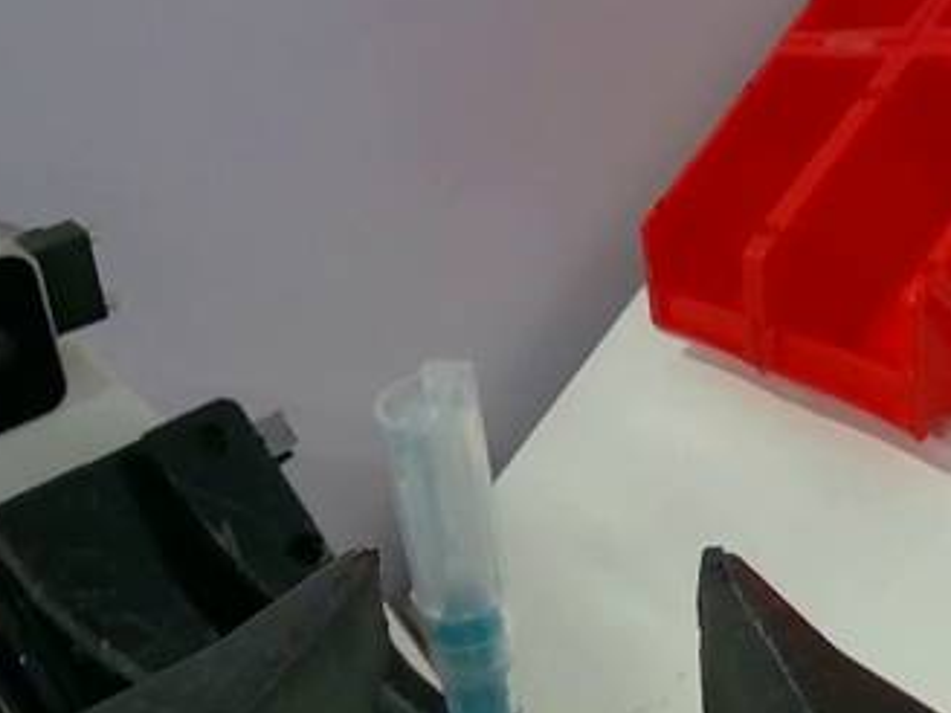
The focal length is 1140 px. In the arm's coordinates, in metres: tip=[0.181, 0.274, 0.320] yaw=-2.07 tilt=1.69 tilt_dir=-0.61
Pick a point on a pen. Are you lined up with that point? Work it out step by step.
Pen: pixel (430, 424)
Spot straight below the gripper: below the image
Gap right in the image: about 0.014 m
Gap up in the image: about -0.005 m (measured in the arm's xy plane; from this camera angle, the point appears above the landing spot)
Image right, in the arm's axes = (cos(yaw), sin(yaw)) = (cos(-2.07), sin(-2.07)) = (-0.479, -0.878)
Image up, in the arm's axes = (-sin(yaw), cos(yaw)) = (0.878, -0.479)
Move = gap right * image right + gap up * image up = 0.014 * (-0.479, -0.878) + (-0.005) * (0.878, -0.479) = (-0.011, -0.010) m
New position = tip + move = (0.181, 0.274) + (-0.011, -0.010) = (0.170, 0.264) m
Length of the move = sqrt((-0.011)^2 + (-0.010)^2) = 0.015 m
Lined up (within 0.02 m)? 0.015 < 0.02, so yes
